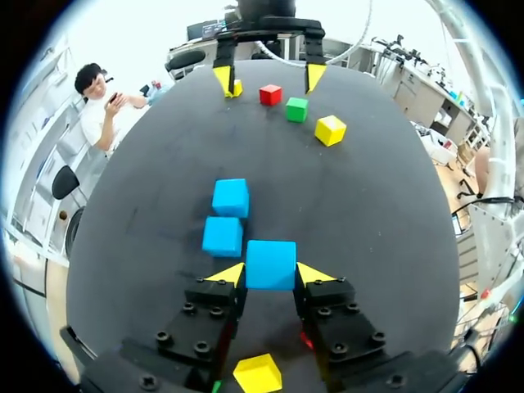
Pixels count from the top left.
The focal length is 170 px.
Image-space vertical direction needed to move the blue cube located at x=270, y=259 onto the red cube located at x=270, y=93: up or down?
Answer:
Up
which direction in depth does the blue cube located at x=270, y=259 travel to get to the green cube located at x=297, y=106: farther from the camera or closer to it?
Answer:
Farther
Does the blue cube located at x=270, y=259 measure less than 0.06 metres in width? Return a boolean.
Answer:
True
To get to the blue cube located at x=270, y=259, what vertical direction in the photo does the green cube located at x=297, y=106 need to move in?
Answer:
Down
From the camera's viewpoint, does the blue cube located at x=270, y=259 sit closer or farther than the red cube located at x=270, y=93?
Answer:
Closer
